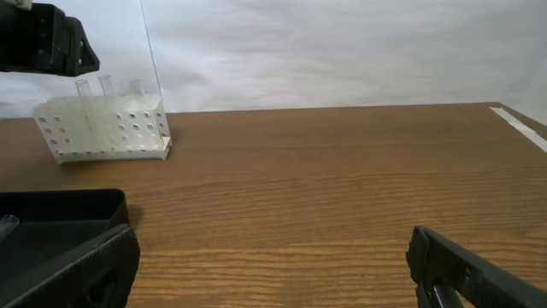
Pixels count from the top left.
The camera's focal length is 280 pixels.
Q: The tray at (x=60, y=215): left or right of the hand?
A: Measured against the claw, the tray at (x=60, y=215) lies left.
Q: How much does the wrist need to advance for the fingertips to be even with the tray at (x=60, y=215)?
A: Counting only the direction the gripper points, the tray at (x=60, y=215) is ahead of the jaw tips by 151 mm.
